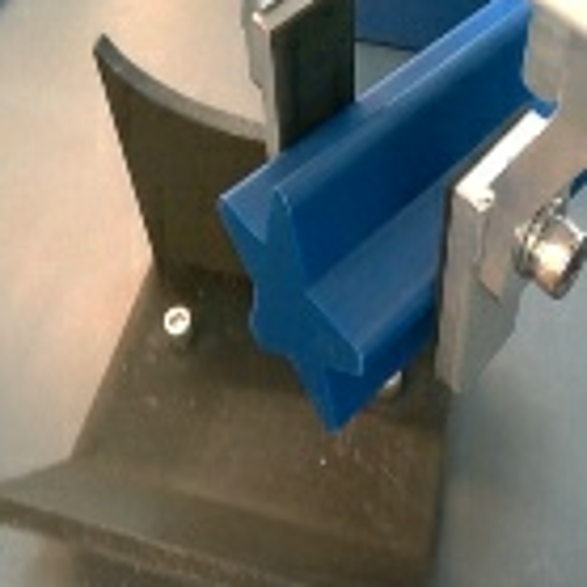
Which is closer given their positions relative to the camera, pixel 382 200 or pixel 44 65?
pixel 382 200

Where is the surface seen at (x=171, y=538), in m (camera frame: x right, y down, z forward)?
(-0.032, 0.048, 0.173)

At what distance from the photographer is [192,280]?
0.254m

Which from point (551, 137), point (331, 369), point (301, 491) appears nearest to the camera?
point (551, 137)

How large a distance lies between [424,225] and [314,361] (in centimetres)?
3.0

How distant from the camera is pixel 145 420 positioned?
0.225 metres

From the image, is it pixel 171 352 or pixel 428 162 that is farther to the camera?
pixel 171 352

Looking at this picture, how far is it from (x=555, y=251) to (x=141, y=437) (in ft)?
0.514

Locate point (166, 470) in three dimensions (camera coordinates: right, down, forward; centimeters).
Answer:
(-4.1, 4.3, 21.4)

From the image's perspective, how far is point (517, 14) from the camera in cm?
14.9

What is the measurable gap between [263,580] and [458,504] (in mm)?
75

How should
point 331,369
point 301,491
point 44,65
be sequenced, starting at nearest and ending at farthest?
point 331,369
point 301,491
point 44,65

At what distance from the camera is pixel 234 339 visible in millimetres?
238

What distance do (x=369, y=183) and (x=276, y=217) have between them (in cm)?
1.9

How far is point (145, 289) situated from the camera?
25.4 centimetres

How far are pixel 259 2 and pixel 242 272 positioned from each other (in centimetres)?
12.4

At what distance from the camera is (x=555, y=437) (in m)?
0.212

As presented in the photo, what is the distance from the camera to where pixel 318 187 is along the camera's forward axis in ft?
0.402

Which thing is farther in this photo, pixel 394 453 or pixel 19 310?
pixel 19 310

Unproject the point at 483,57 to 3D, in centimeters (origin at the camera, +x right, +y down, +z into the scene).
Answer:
(4.1, -3.8, 14.3)

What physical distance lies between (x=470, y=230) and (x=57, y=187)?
23.8cm

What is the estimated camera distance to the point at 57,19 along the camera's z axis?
366mm

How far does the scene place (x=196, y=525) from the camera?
185 mm
